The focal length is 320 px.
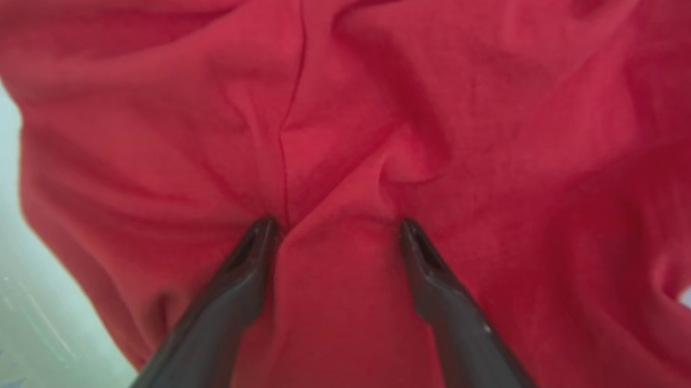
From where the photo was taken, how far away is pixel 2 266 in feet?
0.34

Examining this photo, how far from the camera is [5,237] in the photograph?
10.5cm

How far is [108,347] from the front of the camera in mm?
118

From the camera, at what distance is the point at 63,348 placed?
11.1 cm

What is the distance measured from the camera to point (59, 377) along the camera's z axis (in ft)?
0.35

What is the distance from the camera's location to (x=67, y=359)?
4.35 inches

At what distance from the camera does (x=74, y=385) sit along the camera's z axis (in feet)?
0.36

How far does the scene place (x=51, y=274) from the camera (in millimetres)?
112

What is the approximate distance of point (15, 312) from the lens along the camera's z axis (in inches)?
4.07

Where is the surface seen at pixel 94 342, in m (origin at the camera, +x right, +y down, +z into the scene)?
(-0.101, 0.060, 0.116)

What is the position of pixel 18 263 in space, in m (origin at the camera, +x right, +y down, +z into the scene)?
(-0.122, 0.025, 0.107)
